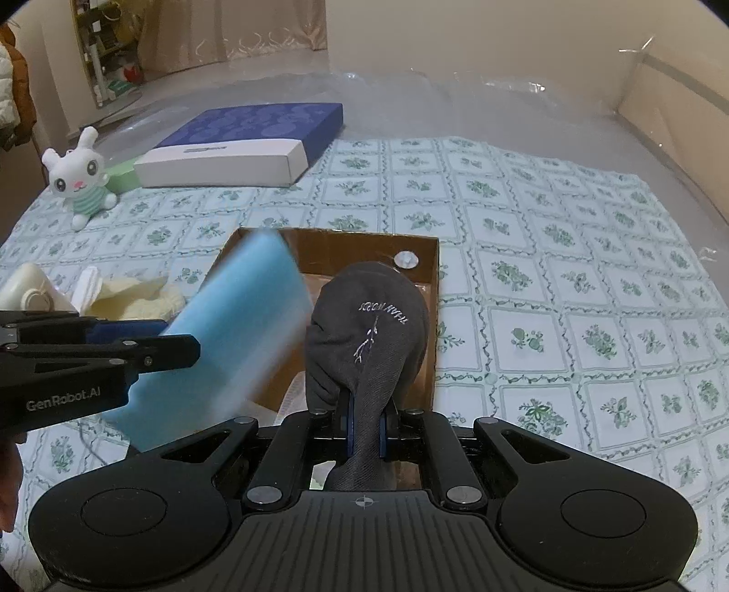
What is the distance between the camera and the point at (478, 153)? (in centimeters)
55.4 centimeters
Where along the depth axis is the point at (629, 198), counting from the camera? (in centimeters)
51.6 centimeters
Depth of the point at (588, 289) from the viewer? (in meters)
0.367 meters
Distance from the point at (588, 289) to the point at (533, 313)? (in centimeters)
10.7 centimeters
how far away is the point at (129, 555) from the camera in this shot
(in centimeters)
3.5 centimeters
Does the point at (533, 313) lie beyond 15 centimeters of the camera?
yes
